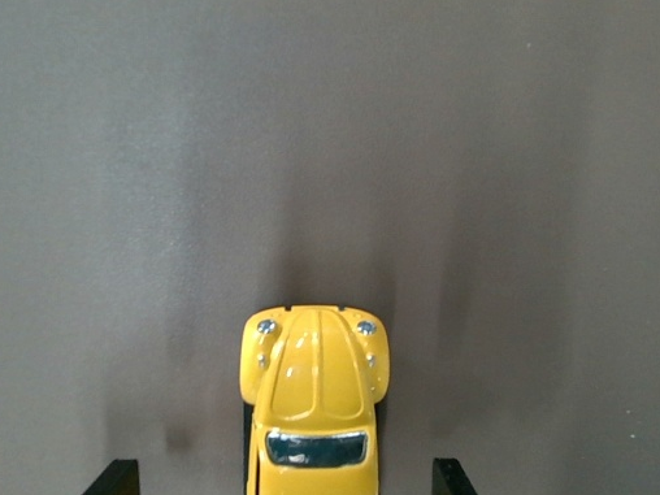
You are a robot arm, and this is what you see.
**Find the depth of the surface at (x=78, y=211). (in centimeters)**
approximately 16.4 centimeters

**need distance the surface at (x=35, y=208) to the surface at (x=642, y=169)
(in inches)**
approximately 8.2 inches

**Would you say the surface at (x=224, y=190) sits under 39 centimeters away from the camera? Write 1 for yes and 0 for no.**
1

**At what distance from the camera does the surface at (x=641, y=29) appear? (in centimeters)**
approximately 17.7 centimeters

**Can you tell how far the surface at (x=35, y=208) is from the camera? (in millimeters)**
approximately 162 millimeters

